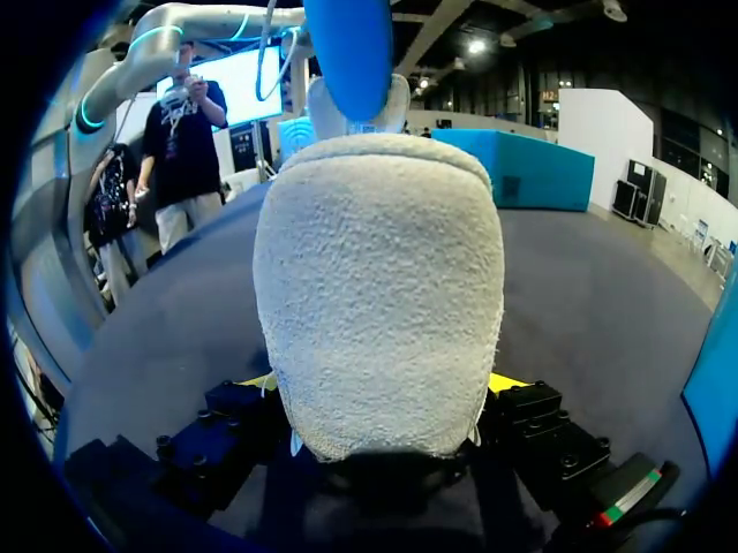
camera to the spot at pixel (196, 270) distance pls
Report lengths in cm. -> 26.4 centimeters
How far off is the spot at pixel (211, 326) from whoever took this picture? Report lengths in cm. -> 17.3 centimeters
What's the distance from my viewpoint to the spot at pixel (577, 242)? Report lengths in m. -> 0.280 meters
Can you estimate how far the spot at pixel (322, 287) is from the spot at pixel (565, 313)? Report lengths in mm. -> 204 millimeters
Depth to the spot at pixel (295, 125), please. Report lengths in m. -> 2.507 meters
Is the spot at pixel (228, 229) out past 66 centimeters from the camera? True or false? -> false
